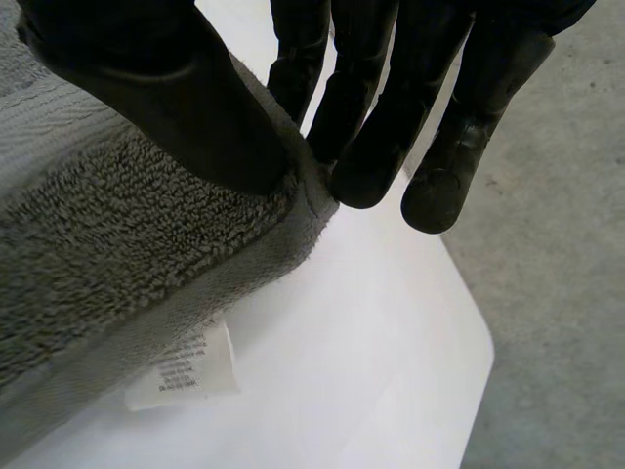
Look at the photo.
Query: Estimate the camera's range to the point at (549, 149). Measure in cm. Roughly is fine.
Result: It's 51cm away.
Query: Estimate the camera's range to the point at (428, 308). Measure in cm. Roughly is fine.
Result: It's 49cm away.
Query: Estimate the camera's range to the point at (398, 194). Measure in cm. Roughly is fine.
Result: It's 57cm away.
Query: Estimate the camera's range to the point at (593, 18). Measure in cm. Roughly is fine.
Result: It's 45cm away.
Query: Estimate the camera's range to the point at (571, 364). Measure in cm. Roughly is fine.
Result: It's 57cm away.
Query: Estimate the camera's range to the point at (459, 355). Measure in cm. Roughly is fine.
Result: It's 50cm away.
